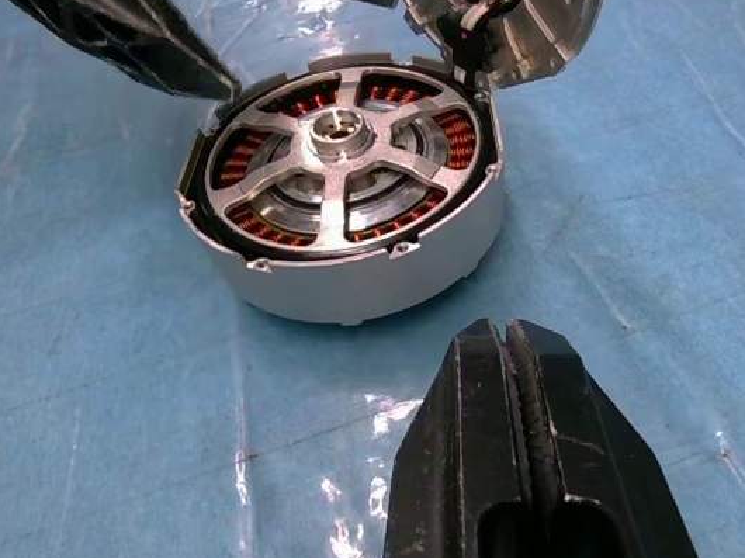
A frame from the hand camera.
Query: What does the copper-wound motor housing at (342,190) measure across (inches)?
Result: 3.4 inches
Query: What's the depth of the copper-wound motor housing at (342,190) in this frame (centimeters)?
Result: 15.4 centimeters
